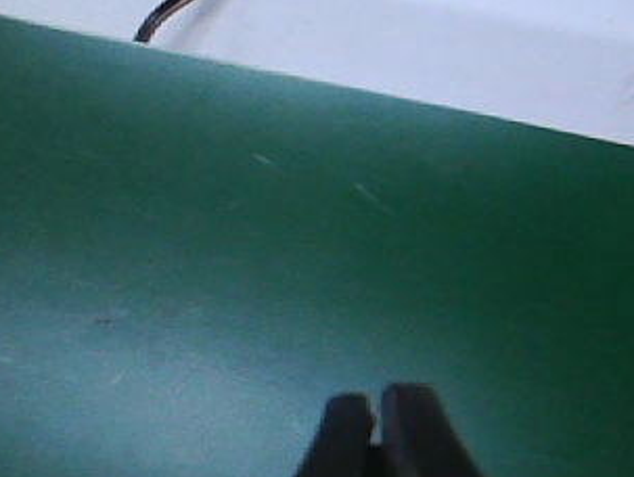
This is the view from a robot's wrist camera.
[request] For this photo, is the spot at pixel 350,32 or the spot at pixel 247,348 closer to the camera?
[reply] spot at pixel 247,348
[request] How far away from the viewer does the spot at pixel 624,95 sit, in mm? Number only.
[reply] 373
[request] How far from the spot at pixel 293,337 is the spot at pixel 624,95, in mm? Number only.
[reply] 165
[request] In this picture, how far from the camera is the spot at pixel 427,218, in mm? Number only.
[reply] 299
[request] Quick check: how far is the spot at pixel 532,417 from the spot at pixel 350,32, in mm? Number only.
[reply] 175
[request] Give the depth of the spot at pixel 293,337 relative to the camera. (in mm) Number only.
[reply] 294
